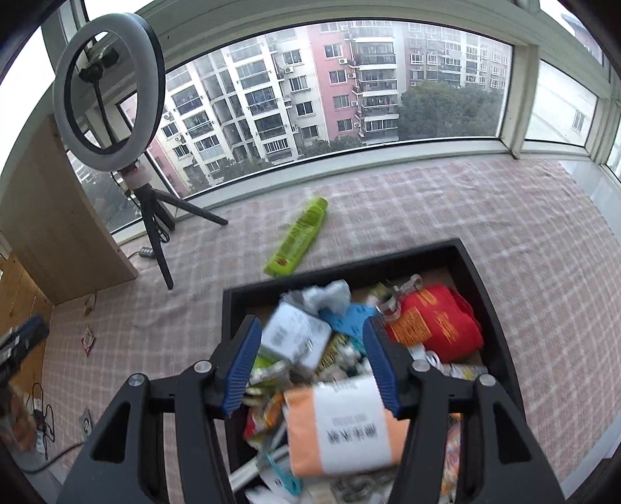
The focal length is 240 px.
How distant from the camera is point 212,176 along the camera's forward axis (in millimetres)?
471

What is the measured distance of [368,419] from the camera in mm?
153

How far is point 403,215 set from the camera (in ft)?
1.229

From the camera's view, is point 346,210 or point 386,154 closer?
point 346,210

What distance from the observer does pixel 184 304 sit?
0.355 m

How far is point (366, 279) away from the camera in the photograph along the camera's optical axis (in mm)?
298

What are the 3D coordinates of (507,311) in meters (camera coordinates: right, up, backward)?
(0.278, -0.076, -0.246)

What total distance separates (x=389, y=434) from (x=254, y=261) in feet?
1.022

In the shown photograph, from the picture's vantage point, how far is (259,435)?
19.7 centimetres

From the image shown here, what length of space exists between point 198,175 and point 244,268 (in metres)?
0.258

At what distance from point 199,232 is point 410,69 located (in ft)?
1.765

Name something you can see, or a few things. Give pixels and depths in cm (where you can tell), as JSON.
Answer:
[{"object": "container", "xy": [477, 279], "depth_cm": 23.8}, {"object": "blurred white box", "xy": [295, 339], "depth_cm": 24.1}, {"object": "orange-and-white packet", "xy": [342, 423], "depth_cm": 15.5}, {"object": "tripod", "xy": [109, 105]}, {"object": "green packet", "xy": [299, 240], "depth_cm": 36.9}, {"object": "red pouch", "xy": [439, 330], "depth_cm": 21.5}]

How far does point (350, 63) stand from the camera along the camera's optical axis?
0.318 meters

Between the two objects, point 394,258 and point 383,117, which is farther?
point 383,117

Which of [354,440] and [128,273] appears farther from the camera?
[128,273]

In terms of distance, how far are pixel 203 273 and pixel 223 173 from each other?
8.91 inches

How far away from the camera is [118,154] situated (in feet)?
0.760

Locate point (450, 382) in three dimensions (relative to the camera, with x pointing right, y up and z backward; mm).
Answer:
(48, -43, -63)
